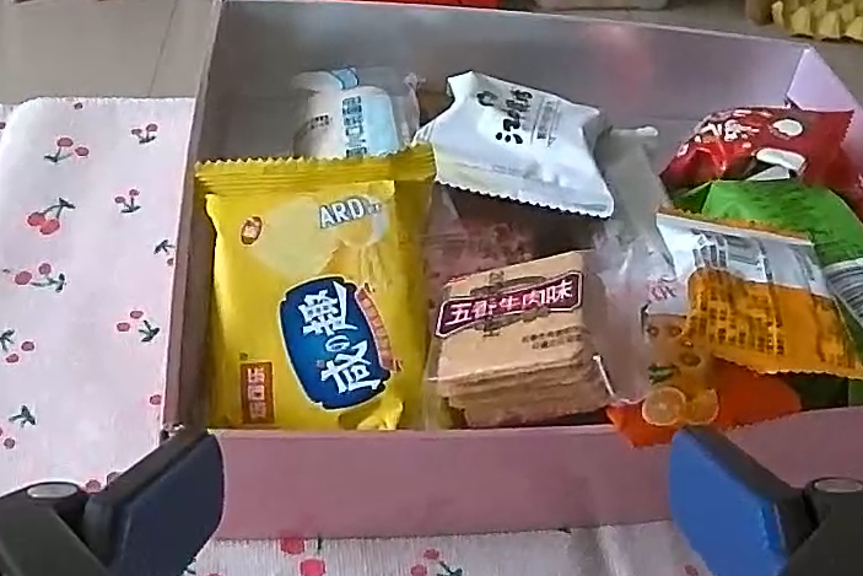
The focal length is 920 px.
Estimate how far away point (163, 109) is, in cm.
35.1
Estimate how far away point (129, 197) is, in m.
0.309
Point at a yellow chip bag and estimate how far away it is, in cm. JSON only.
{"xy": [313, 291], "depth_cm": 22.1}
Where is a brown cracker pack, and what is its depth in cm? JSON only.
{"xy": [514, 340], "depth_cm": 20.4}
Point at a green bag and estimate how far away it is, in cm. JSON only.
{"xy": [859, 279], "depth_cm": 25.3}
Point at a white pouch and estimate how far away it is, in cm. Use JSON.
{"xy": [514, 139], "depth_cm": 28.4}
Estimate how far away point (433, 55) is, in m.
0.349
